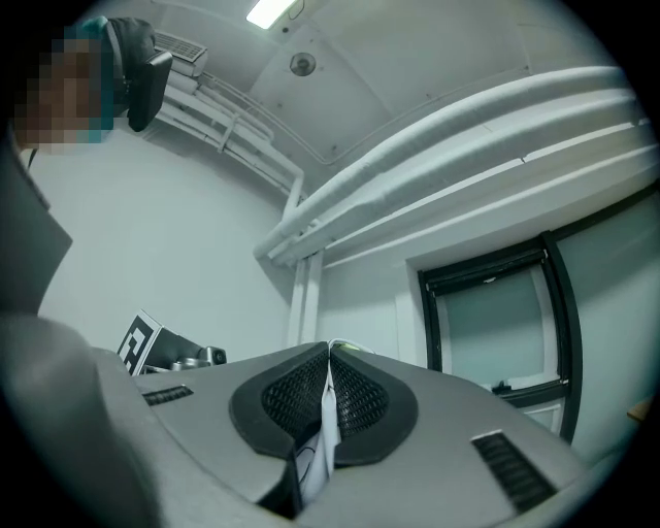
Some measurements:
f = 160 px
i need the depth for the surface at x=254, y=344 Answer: about 43.8 inches
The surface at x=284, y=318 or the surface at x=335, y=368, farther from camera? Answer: the surface at x=284, y=318
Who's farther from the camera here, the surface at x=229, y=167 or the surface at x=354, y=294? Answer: the surface at x=229, y=167
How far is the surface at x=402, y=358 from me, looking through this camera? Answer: about 27.3 inches
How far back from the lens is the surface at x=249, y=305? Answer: about 46.9 inches
